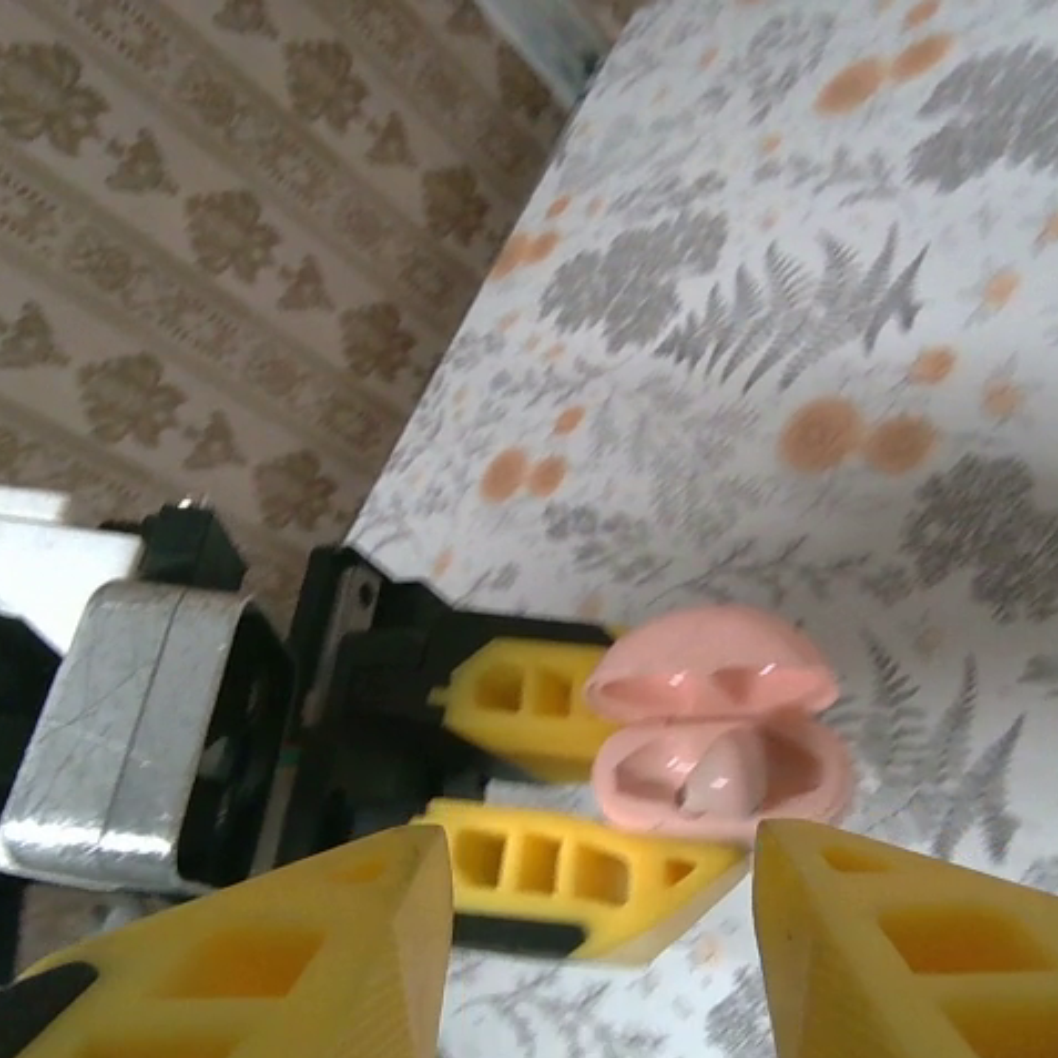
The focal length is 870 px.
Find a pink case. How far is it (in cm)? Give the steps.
Location: (715, 688)
Endpoints: (710, 609), (727, 839)
Size in pixels = √((727 − 710)² + (839 − 609)²) = 231 px
Real size ≈ 4.2 cm
Depth = focal length × real size / size in pixels = 870 × 4.2 / 231 = 15.8 cm
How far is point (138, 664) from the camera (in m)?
0.12
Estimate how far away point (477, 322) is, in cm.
66.0
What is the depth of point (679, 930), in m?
0.17
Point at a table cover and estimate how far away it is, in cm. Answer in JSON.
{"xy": [879, 331], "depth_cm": 40.4}
